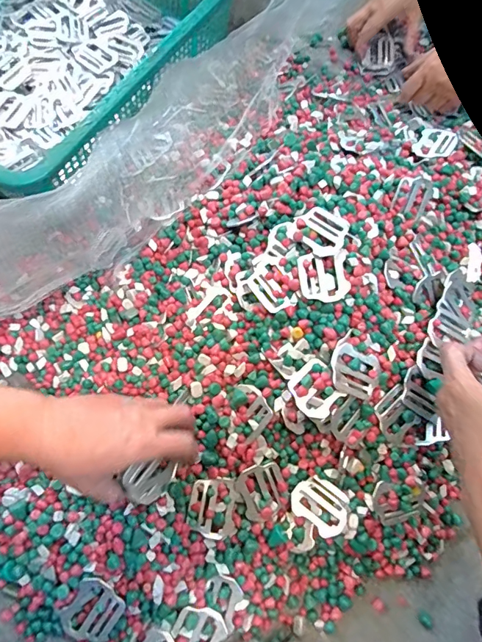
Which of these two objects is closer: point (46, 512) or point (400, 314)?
point (46, 512)

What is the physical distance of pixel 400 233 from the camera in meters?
0.49

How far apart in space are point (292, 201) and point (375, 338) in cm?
17.2

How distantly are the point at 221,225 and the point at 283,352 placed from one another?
6.62 inches

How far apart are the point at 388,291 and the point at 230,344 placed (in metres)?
0.18

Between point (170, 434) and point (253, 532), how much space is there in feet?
0.51

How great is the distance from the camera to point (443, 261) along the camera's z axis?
504 millimetres

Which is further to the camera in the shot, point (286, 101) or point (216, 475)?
point (286, 101)

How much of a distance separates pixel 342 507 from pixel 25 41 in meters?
0.76

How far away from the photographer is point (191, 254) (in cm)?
50.5

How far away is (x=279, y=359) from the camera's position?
0.44 meters

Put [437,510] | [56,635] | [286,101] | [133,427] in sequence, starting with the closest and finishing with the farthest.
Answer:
[133,427] < [56,635] < [437,510] < [286,101]

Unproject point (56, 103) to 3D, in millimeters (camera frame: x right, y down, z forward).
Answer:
(-256, -302, 590)

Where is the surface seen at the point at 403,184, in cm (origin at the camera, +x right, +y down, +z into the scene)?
(18.7, -15.7, 49.0)

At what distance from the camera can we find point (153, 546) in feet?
1.32

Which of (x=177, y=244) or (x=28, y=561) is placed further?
(x=177, y=244)

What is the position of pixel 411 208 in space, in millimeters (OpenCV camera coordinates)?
(202, -133, 502)

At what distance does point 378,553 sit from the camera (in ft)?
1.44

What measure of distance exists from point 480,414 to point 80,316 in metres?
0.42

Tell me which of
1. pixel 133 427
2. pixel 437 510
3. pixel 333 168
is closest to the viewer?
pixel 133 427

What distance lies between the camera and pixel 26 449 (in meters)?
0.31

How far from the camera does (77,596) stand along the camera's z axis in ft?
1.31

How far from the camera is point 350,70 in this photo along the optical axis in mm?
695
